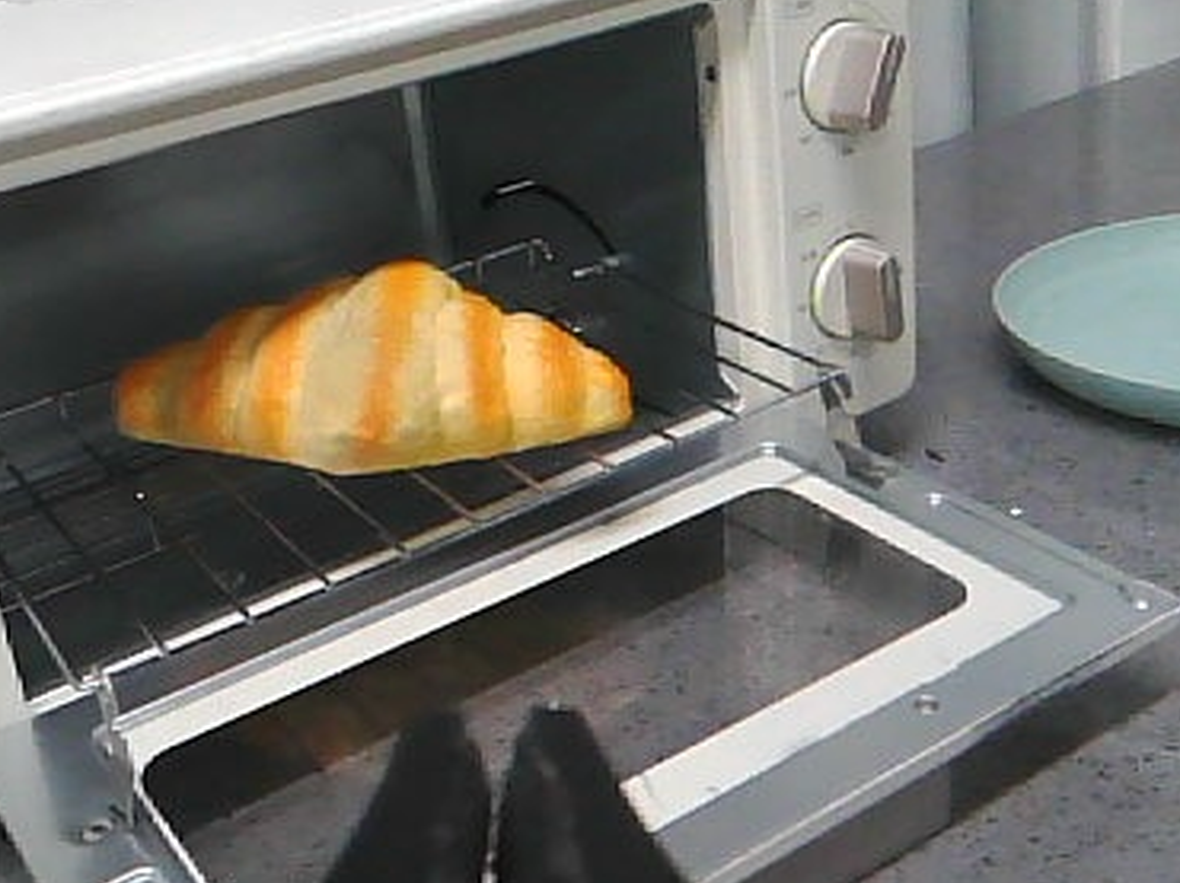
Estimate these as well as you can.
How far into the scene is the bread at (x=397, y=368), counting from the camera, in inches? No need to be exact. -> 17in.
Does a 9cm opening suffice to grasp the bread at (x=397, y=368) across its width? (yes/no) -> yes
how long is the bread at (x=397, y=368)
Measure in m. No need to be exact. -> around 0.14m
